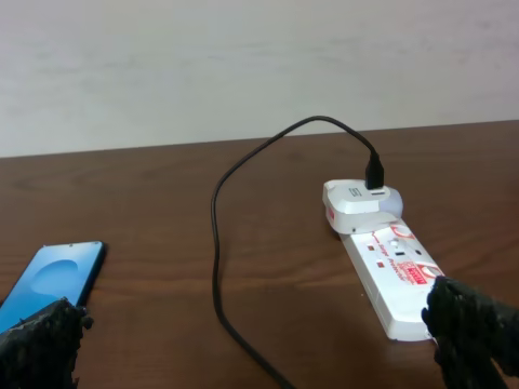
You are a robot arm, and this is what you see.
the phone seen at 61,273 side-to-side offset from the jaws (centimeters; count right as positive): -17.3
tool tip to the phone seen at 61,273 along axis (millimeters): 200
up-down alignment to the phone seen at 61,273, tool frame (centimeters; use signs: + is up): -13.9
